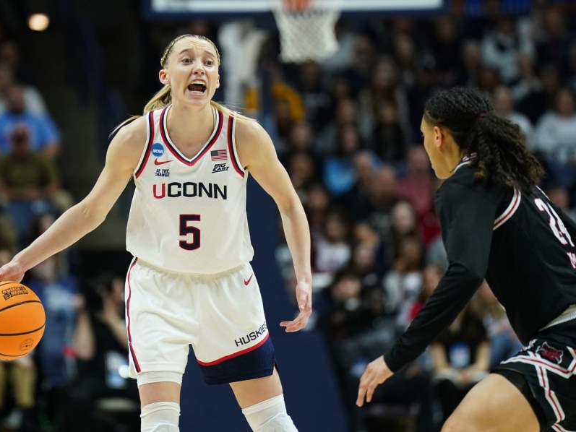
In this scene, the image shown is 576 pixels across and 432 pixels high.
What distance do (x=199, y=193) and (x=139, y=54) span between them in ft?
60.7

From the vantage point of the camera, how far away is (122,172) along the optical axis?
9.77m

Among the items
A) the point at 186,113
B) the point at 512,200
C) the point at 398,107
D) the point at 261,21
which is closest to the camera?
the point at 512,200

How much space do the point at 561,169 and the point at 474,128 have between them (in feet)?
52.0

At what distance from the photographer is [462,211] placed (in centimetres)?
795

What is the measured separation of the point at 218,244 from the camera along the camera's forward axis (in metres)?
9.73

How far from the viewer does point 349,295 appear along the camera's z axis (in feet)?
63.4

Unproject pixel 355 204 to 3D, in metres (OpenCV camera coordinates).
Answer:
(0.73, -0.12, 22.67)

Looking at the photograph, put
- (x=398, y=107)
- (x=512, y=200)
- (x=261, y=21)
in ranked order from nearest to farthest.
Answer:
(x=512, y=200)
(x=261, y=21)
(x=398, y=107)

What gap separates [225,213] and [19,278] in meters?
1.13

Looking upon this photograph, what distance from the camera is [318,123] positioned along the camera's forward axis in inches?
1009

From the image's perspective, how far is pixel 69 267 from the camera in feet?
72.3

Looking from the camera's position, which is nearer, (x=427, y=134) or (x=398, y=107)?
(x=427, y=134)

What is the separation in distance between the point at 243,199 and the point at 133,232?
0.55m

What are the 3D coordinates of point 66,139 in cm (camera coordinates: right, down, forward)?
(-285, -99, 2695)

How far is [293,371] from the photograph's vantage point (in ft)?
50.6

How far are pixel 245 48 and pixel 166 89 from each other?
277 inches

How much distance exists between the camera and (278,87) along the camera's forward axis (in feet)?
82.4

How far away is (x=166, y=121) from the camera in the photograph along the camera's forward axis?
985 centimetres

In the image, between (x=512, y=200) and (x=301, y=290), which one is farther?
(x=301, y=290)

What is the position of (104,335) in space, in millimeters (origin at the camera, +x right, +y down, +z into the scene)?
(-1572, 1024, 17921)

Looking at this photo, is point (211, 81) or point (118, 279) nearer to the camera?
point (211, 81)

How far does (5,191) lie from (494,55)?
8.56 metres
